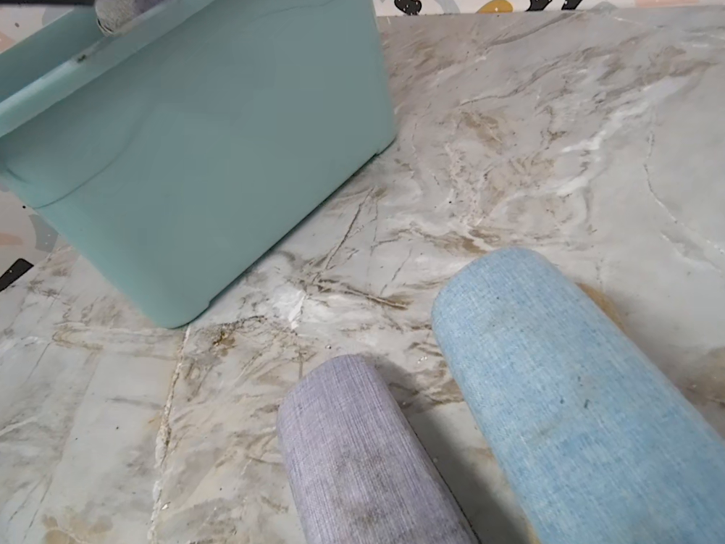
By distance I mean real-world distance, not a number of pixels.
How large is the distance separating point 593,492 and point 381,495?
80mm

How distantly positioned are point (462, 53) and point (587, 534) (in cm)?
48.4

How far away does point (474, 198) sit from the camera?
35.7 centimetres

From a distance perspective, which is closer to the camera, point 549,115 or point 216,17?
point 216,17

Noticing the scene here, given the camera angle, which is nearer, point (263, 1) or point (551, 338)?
point (551, 338)

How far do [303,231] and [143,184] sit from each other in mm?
132

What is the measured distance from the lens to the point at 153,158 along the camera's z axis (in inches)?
12.02

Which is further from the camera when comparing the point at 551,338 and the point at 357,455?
the point at 357,455

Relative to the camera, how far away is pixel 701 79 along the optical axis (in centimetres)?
36.2

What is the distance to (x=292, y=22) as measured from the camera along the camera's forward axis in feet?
1.102

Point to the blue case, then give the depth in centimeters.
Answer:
(615, 452), 14.4 centimeters

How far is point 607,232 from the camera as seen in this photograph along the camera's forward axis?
293 millimetres

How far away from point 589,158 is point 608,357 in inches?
8.66

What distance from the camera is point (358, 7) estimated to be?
14.54 inches

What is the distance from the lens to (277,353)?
0.317 m

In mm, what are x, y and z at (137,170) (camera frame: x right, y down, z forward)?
(-138, -57, 302)

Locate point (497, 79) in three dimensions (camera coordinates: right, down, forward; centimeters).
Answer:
(12.5, -16.3, 46.5)

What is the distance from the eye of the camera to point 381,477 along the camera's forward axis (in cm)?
19.4
